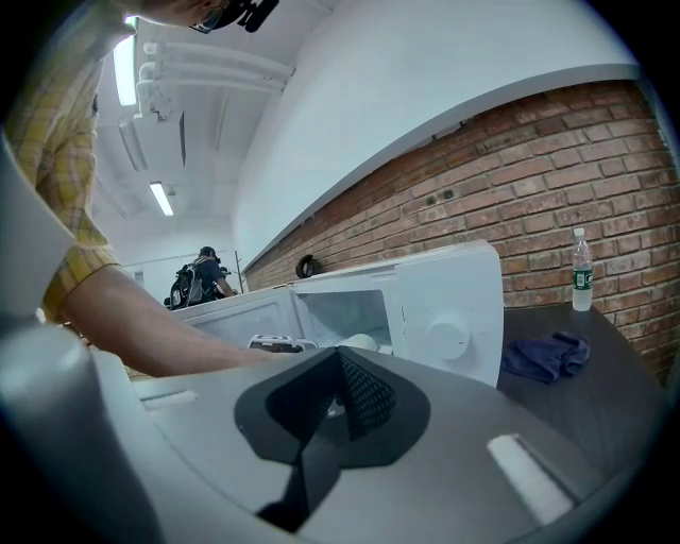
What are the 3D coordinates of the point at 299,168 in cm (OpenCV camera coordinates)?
(-28.5, -67.0, 96.3)

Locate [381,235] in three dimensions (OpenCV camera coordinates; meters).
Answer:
(0.196, -0.157, 0.756)

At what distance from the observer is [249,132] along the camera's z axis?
1635 millimetres

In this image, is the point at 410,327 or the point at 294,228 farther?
the point at 294,228

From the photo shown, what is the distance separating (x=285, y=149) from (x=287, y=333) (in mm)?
1336

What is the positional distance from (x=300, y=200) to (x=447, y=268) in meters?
1.065

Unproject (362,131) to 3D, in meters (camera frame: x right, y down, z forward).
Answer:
(0.093, -0.593, 0.570)

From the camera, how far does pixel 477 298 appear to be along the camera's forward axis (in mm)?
104

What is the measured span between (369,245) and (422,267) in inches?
27.55

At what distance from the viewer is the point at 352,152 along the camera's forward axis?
2.087 ft

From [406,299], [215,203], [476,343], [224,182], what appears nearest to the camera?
[476,343]

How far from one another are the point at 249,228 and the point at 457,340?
258.5 centimetres

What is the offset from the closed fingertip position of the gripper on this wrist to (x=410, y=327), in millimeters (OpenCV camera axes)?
(82, 12, 53)

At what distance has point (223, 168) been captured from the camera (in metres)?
2.146

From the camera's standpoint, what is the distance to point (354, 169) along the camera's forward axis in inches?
25.67

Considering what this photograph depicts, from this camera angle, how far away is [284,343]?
23.4 cm

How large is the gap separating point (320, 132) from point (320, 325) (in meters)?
0.997

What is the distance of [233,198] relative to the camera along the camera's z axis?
3.061 metres

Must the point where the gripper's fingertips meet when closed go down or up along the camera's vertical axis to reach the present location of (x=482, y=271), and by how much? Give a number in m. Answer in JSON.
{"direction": "up", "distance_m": 0.050}

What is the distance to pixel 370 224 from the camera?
796 mm

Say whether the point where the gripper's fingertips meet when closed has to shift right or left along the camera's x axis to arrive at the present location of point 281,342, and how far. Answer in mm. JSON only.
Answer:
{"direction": "left", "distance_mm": 89}

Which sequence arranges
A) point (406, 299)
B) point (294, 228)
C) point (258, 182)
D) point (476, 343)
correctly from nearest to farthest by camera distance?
point (476, 343), point (406, 299), point (294, 228), point (258, 182)

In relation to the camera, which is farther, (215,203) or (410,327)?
(215,203)

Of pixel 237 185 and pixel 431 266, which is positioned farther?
pixel 237 185

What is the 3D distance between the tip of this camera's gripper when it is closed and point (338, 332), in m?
0.439

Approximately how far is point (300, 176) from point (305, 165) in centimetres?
9.0

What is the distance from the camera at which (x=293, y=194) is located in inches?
41.93
